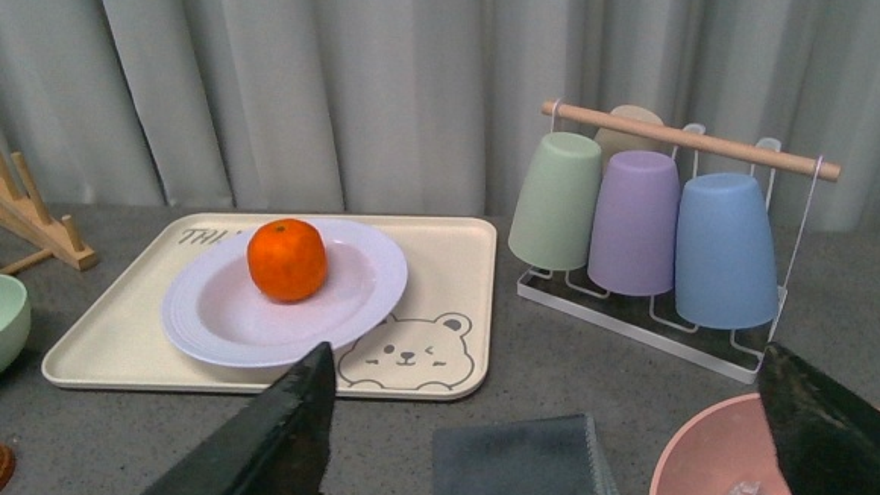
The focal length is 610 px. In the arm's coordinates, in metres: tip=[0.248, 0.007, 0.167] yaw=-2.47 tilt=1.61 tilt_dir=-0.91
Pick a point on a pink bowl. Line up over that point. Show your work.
Pink bowl: at (715, 486)
Where the gripper would land: below the image
Error right in the image ≈ 0.124 m
Error up in the image ≈ 0.169 m
Image right, in the arm's axes = (cos(yaw), sin(yaw)) = (cos(-2.47), sin(-2.47)) = (-0.783, -0.622)
Image up, in the arm's axes = (-sin(yaw), cos(yaw)) = (0.622, -0.783)
Move = error right × image right + error up × image up = 0.124 × (-0.783, -0.622) + 0.169 × (0.622, -0.783) = (0.008, -0.209) m
Goal = tip + move = (0.248, 0.007) + (0.008, -0.209) = (0.256, -0.202) m
Length of the move = √(0.008² + (-0.209)²) = 0.209 m
Lined up before the move (within 0.02 m)? 0.209 ≥ 0.02, so no
